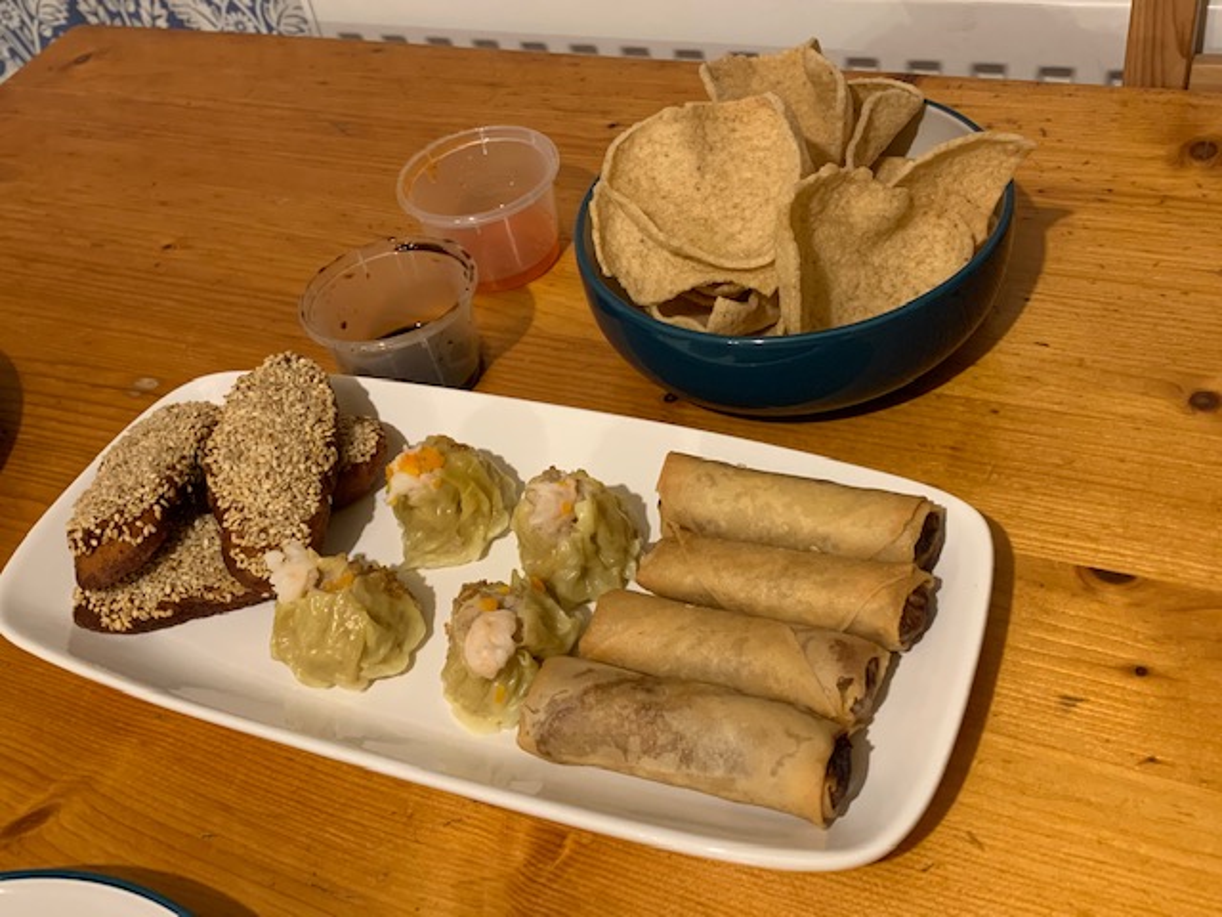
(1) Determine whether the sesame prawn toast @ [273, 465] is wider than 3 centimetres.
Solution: yep
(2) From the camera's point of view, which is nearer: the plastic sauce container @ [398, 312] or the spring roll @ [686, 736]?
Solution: the spring roll
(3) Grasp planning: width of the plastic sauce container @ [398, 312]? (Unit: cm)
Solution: 6.7 centimetres
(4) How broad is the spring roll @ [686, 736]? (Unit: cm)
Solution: 3.1 centimetres
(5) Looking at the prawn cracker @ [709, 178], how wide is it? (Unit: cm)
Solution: 7.0 centimetres
